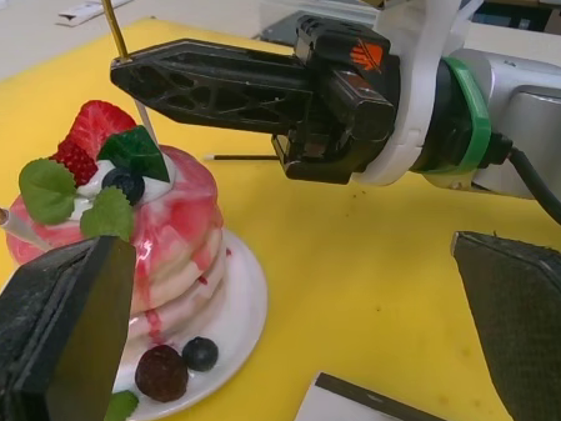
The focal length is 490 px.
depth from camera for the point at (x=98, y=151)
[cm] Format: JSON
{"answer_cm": 18.8}
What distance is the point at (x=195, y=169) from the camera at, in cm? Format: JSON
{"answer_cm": 20.5}
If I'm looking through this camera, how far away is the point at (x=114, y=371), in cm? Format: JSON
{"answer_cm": 8.4}
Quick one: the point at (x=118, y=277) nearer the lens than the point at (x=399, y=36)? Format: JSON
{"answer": true}
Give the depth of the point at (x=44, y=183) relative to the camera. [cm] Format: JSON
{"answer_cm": 16.9}
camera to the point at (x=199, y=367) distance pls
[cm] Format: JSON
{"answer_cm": 19.6}
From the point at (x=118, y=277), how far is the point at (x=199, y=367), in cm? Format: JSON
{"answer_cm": 12.0}
